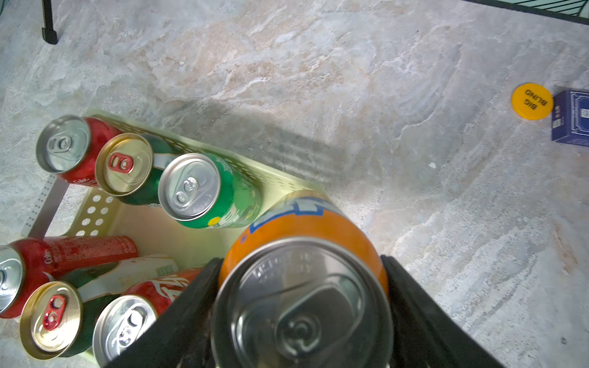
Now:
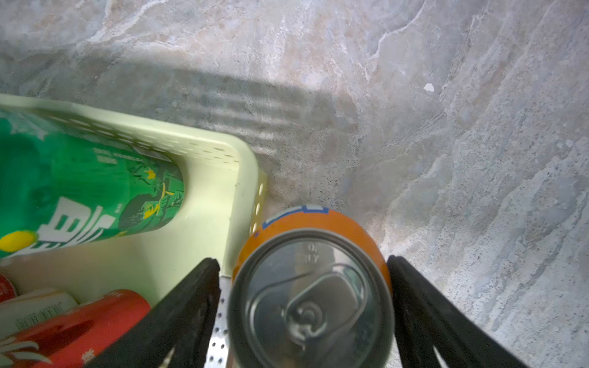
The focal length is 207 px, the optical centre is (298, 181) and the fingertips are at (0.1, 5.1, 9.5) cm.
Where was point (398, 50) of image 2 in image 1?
[414, 137]
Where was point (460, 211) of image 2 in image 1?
[445, 252]
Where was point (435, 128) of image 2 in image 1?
[433, 192]
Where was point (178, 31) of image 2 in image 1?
[270, 101]
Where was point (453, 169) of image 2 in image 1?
[443, 222]
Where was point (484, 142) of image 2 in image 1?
[467, 208]
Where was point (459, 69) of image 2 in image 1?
[454, 156]
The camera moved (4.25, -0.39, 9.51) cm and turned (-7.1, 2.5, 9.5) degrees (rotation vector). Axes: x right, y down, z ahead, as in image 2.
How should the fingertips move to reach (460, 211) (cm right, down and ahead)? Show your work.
Match in image 1: (445, 252)
Lens distortion: small
Without the rotation = (445, 252) rotated by (7.1, -2.5, -9.5) degrees = (435, 200)
Disparity in x = 435 - 460 = -25 px
Pixels from centre = 435 - 298 = 137 px
Depth = (focal length × move right - pixels from centre × move ahead) / disparity = (207 × 4.25 - 137 × 9.51) / (-25) = (879.75 - 1302.87) / (-25) = -423.12 / (-25) = 16.9 cm
Right of the camera ≈ 13.2 cm
Down from the camera ≈ 2.2 cm
Offset = (right, down, depth) - fingertips = (13.2, 2.2, 16.9) - (0.1, 5.1, 9.5) = (13.1, -2.9, 7.4) cm
Between the fingers? no
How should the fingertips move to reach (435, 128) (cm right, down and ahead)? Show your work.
Match in image 1: (433, 192)
Lens distortion: small, but non-square pixels can throw off triangulation
Depth ≈ 18.5 cm
Right of the camera ≈ 12.2 cm
Down from the camera ≈ -4.5 cm
Offset = (right, down, depth) - fingertips = (12.2, -4.5, 18.5) - (0.1, 5.1, 9.5) = (12.1, -9.6, 9.0) cm
Between the fingers? no
